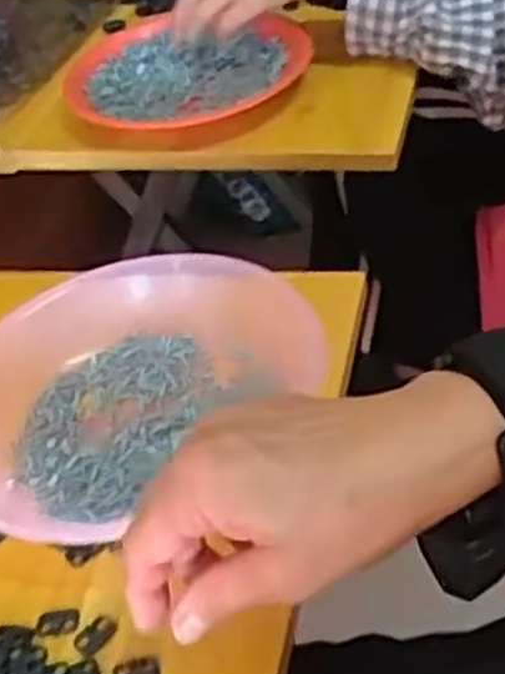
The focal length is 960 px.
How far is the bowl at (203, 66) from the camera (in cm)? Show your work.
Endpoints: (66, 76), (305, 72)
Physical size ≈ 19.1 cm
Apparent size = √((305 − 66)² + (76 − 72)²) = 239 px
Distance = focal length × physical size / apparent size = 960 × 19.1 / 239 = 76.7 cm
